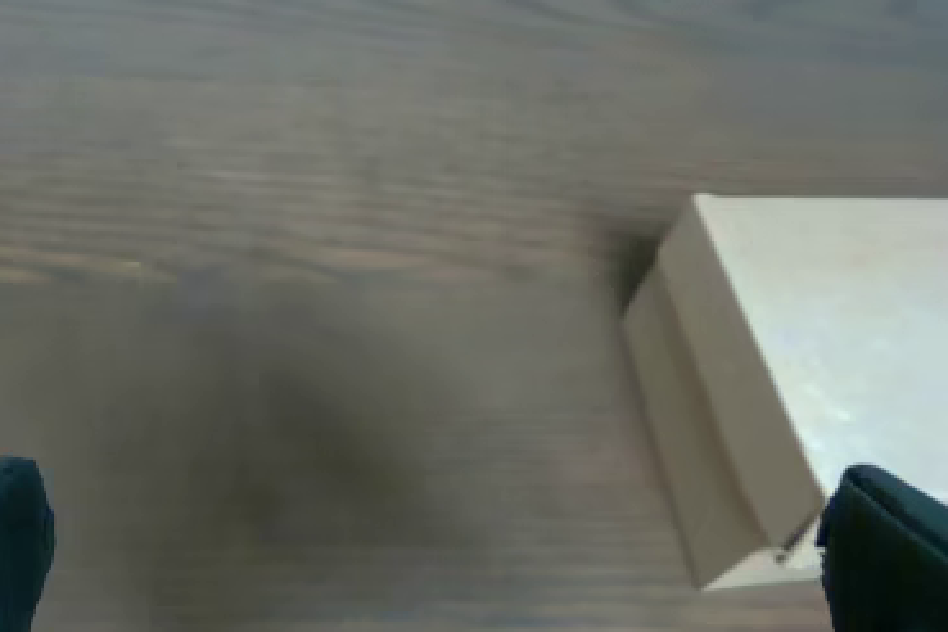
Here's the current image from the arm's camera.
Must the jaws be moved left so they line up with the box near (933, 340)? Reply YES or NO.
NO
If I'm looking through this camera, how far away is the box near (933, 340)?
The picture puts the box near (933, 340) at a depth of 31.6 cm.
